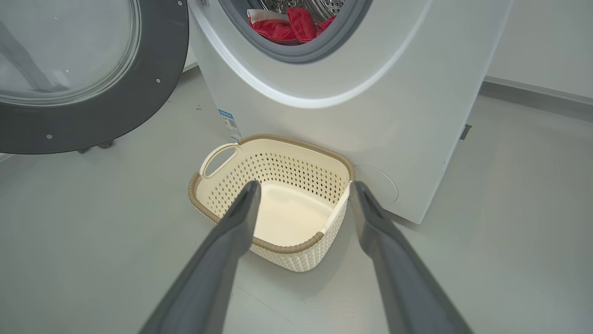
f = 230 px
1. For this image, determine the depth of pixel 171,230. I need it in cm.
52.0
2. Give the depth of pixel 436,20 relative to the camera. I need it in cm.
22.8
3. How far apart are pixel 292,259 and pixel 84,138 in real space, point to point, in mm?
410
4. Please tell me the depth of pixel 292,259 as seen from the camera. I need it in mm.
357
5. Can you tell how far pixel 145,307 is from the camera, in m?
0.400
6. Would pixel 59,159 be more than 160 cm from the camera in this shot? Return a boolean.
false
